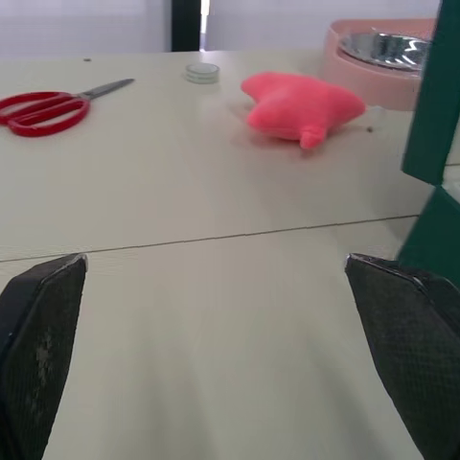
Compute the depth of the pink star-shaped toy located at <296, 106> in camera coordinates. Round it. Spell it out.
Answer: thirteen inches
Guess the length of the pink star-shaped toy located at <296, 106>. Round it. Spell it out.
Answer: four inches
